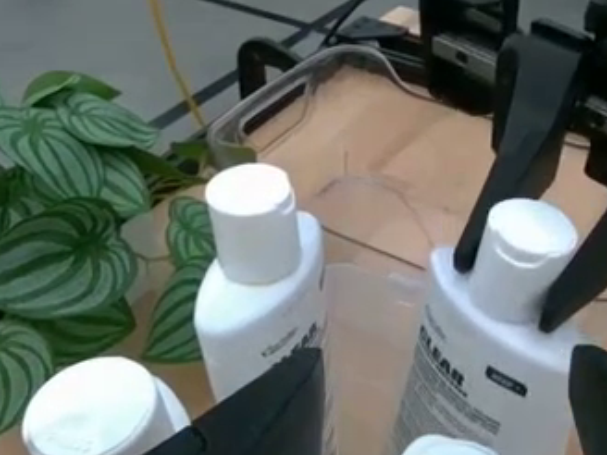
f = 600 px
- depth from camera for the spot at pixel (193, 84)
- About 2.46 m.
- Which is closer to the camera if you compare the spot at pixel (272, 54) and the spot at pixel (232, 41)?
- The spot at pixel (272, 54).
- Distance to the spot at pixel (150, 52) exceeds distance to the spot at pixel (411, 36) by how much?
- About 1.99 m.
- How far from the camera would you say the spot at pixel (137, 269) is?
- About 0.33 m.
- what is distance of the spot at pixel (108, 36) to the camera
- About 2.80 m.
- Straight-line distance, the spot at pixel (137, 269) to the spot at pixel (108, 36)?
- About 2.72 m.
